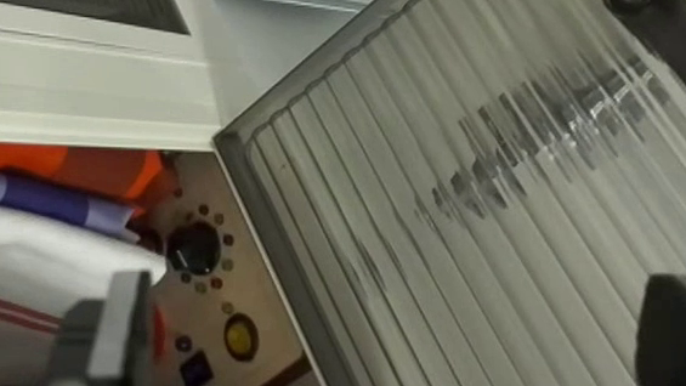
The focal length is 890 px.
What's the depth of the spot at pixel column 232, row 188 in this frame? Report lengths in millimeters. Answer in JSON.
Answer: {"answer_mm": 422}
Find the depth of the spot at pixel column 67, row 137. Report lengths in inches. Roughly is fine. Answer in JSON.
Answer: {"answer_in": 15}
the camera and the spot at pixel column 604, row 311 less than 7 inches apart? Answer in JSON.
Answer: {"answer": false}
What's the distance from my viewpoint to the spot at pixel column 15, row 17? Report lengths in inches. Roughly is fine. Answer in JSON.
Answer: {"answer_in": 15}
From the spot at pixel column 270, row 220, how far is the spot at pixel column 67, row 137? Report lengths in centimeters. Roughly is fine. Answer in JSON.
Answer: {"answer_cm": 10}
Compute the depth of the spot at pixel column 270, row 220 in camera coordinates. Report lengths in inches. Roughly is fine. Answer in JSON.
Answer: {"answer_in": 16}
